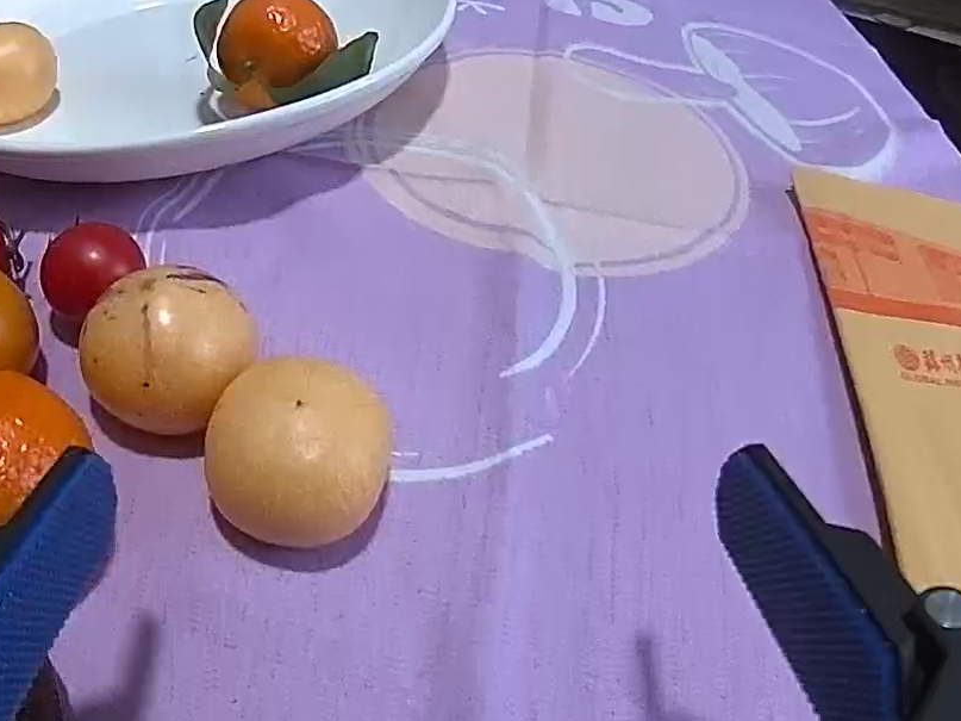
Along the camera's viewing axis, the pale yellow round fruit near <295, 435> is 14.8 centimeters out.
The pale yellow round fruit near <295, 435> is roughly 4.1 centimeters across.
